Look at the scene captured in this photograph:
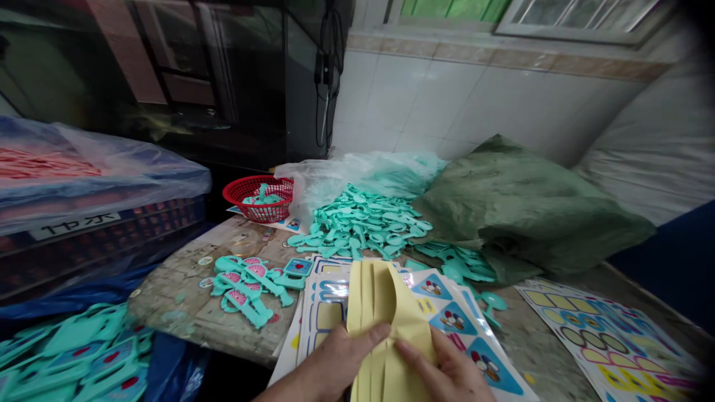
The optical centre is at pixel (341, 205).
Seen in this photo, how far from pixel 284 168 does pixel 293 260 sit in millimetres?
313

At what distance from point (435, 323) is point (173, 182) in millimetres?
750

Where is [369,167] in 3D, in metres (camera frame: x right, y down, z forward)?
(0.088, -0.155, 0.542)

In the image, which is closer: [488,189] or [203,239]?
[203,239]

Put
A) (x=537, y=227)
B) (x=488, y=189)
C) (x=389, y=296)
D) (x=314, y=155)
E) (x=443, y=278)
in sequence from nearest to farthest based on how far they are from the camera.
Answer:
(x=389, y=296)
(x=443, y=278)
(x=537, y=227)
(x=488, y=189)
(x=314, y=155)

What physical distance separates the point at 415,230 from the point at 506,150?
2.531 feet

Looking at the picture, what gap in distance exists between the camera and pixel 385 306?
0.753 feet

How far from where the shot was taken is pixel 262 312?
0.29 m

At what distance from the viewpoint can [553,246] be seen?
0.44m

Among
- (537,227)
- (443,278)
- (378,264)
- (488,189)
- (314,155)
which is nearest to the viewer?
(378,264)

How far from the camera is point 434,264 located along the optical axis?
446 mm

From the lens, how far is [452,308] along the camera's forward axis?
11.72 inches

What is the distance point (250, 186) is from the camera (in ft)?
1.70

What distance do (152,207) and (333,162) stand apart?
0.58 metres

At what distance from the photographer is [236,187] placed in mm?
480

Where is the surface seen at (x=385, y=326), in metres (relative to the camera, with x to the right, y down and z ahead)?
(0.056, 0.204, 0.222)

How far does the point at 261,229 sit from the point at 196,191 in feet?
0.92

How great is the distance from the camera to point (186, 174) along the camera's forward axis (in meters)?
0.53

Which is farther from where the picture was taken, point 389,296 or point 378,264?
point 378,264

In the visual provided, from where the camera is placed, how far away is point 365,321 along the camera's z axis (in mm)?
231

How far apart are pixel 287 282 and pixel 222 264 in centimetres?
14.3

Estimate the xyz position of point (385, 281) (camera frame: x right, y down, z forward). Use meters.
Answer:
(0.062, 0.139, 0.243)

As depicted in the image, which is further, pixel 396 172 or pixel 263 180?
pixel 396 172
